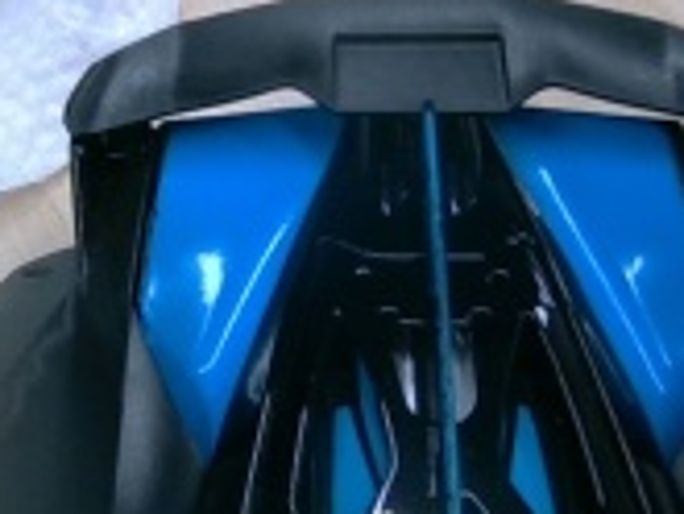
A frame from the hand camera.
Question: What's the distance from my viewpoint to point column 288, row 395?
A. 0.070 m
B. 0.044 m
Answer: A

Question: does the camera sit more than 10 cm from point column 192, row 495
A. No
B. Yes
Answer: A

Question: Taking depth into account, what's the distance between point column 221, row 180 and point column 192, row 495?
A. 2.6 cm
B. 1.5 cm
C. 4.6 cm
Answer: A

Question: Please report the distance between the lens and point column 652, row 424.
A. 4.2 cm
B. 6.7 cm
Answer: B

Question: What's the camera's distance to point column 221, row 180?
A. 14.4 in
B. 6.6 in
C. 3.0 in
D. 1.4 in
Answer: C

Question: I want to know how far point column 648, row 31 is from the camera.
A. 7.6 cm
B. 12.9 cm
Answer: A

